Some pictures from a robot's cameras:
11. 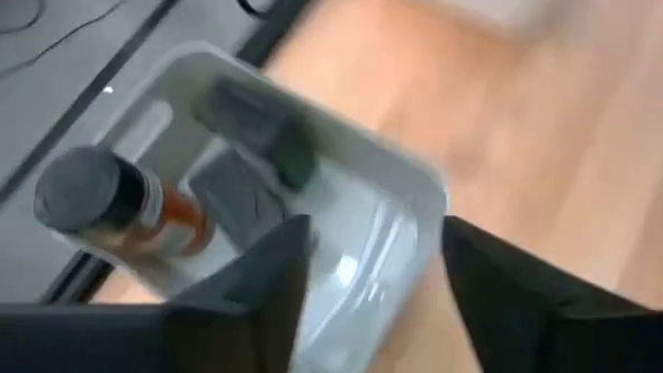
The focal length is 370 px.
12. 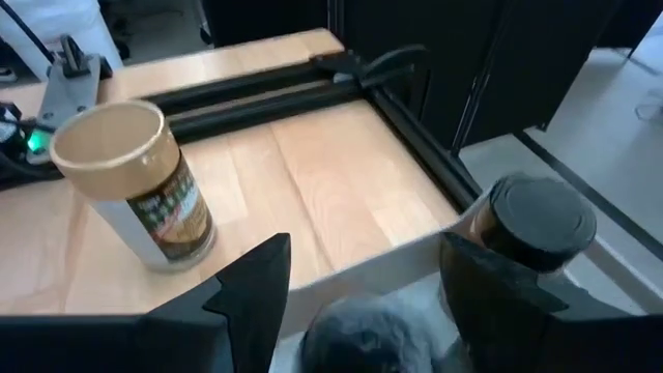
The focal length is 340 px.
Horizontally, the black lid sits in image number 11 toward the left.
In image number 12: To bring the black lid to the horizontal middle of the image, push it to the left.
